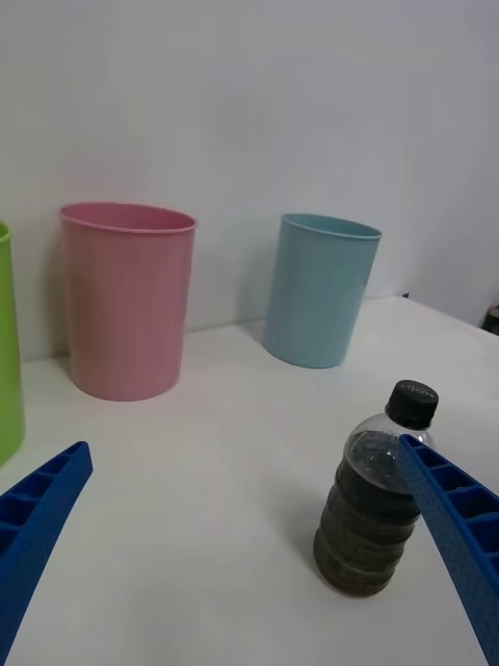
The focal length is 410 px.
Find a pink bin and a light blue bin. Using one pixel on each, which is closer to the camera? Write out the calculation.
Pink bin: at (126, 298), depth ≈ 46.3 cm
Light blue bin: at (317, 287), depth ≈ 61.7 cm
Comparison: 46.3 < 61.7
Closer: pink bin
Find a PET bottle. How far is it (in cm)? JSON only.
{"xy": [372, 501], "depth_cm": 29.0}
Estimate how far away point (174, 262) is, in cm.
47.2
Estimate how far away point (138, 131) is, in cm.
54.0
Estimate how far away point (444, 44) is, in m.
0.79
